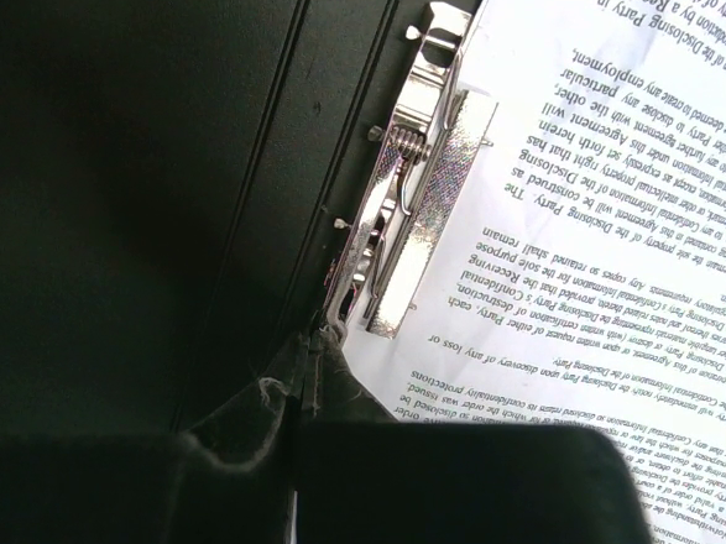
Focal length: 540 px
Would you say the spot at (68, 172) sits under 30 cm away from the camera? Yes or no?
Yes

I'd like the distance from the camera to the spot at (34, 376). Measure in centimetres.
14.0 cm

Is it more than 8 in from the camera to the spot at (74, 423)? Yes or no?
No

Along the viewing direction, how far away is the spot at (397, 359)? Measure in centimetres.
15.8 cm

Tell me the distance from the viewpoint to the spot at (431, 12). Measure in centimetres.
12.4 cm

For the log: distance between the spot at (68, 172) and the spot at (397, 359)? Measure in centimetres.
10.0 cm

